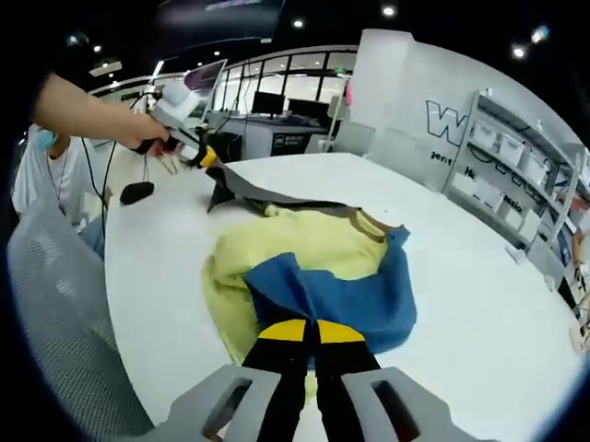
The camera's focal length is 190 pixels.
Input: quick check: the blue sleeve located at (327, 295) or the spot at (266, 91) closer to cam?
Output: The blue sleeve located at (327, 295) is nearer the lens.
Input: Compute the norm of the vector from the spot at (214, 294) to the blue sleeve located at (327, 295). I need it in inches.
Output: Best guess: 5.2 inches.
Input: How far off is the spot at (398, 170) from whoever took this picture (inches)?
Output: 53.4 inches, roughly.
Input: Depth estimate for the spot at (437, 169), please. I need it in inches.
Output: 79.8 inches, roughly.
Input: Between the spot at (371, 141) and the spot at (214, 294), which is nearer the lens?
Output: The spot at (214, 294) is closer.
